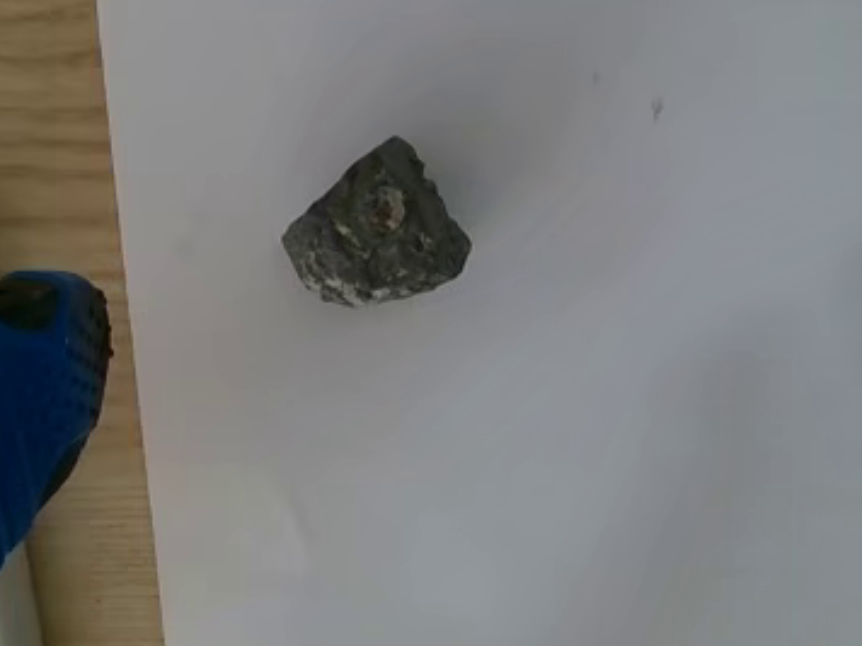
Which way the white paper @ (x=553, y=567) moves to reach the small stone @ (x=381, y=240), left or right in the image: left.
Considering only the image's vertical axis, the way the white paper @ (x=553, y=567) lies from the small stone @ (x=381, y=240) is down.
